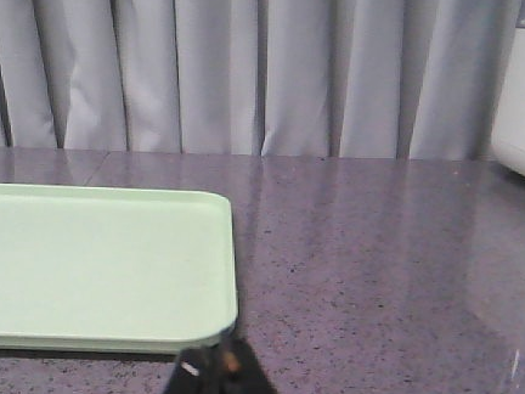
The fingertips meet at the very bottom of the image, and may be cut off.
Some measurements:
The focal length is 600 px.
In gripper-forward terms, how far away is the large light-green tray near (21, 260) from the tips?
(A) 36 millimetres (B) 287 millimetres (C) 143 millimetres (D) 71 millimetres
(B)

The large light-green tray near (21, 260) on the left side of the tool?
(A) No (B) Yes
(B)

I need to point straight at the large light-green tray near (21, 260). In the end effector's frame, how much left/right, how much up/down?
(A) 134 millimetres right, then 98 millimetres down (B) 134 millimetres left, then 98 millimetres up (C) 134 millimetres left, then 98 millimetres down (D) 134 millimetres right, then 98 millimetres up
(C)

